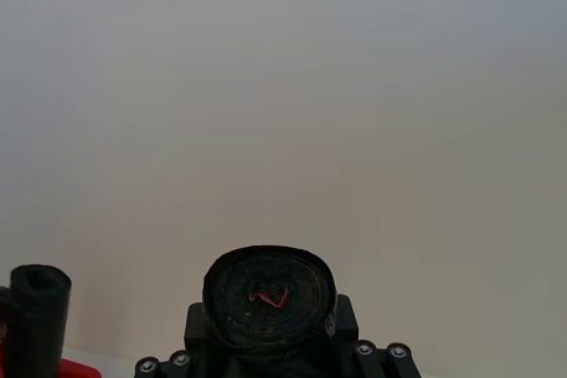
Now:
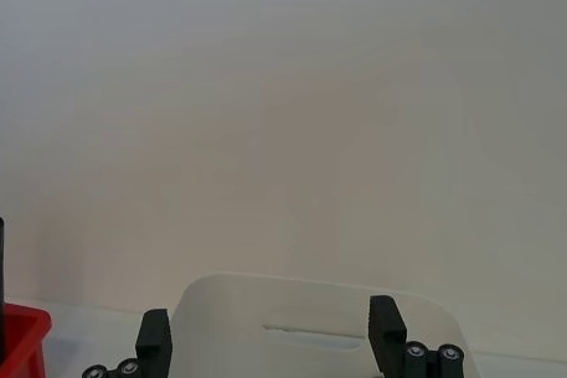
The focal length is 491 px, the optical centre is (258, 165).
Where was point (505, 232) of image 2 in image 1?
out of view
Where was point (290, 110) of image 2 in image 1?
[357, 186]
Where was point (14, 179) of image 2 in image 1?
[72, 228]
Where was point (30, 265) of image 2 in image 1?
[77, 314]
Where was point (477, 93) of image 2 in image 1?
[551, 185]
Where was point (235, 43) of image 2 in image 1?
[307, 117]
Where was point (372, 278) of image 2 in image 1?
[426, 360]
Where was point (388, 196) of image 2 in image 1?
[451, 279]
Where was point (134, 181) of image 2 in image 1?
[192, 241]
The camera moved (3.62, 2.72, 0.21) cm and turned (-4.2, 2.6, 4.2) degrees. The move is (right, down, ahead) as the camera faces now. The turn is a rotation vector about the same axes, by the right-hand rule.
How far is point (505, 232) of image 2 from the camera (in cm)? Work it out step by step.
Match in image 1: out of view, so can't triangulate
Depth ~ 40.9 cm
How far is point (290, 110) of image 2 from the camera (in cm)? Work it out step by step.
Match in image 1: (357, 186)
Lens distortion: small
Corrected for the turn = (357, 186) rotated by (4.2, -2.6, -4.2) degrees = (334, 144)
Disparity in x = 334 - 290 = 44 px
Pixels from centre = 334 - 258 = 76 px
Depth = (focal length * move right - pixels from centre * move ahead) / disparity = (491 * 3.62 - 76 * 0.21) / 44 = (1777.42 - 15.96) / 44 = 1761.46 / 44 = 40.0 cm
